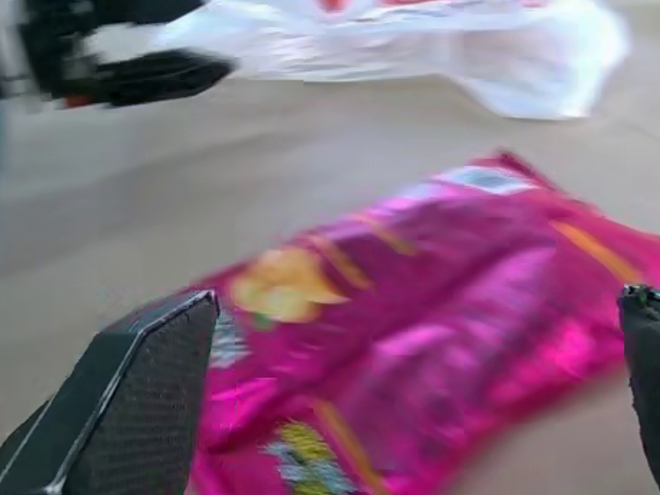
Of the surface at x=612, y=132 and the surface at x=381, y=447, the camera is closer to the surface at x=381, y=447.
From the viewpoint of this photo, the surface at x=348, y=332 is 18.1 centimeters away.
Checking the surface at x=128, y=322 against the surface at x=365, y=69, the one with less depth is the surface at x=128, y=322.
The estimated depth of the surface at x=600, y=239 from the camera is 18.4 centimeters.
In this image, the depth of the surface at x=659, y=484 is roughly 8.1 centimeters.
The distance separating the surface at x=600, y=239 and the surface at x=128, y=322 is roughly 15.9 centimeters.
